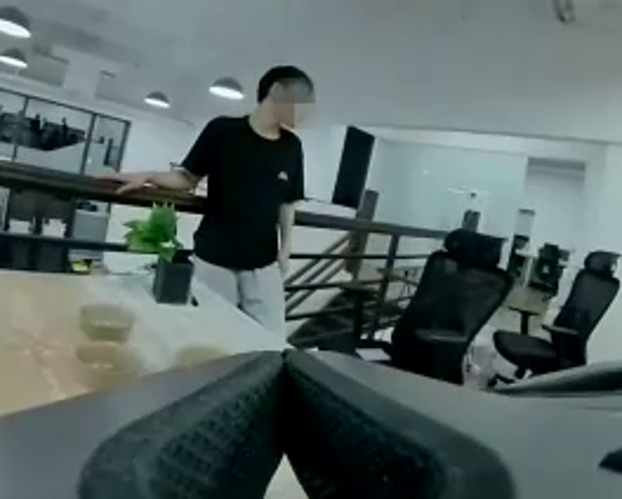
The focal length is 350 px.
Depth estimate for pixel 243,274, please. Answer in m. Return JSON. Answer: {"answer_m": 1.21}
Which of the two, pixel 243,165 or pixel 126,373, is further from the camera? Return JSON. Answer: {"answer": "pixel 243,165"}
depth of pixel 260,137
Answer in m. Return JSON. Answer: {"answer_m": 1.22}
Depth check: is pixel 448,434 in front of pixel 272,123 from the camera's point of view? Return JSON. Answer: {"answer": true}
